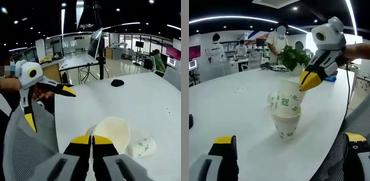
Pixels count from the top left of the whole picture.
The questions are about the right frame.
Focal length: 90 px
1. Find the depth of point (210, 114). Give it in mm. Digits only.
342
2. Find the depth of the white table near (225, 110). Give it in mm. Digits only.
381
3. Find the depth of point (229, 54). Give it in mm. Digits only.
4434
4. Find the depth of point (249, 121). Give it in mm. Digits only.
323
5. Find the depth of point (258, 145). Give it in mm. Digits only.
232
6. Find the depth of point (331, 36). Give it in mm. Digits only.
160
